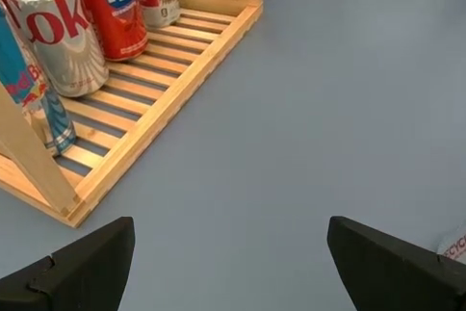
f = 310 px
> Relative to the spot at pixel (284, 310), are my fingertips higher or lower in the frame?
higher
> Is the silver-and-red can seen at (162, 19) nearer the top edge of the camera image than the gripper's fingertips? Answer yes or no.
yes
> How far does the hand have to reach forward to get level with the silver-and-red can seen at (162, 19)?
~14.7 inches
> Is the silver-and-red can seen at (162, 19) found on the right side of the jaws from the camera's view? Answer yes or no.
no
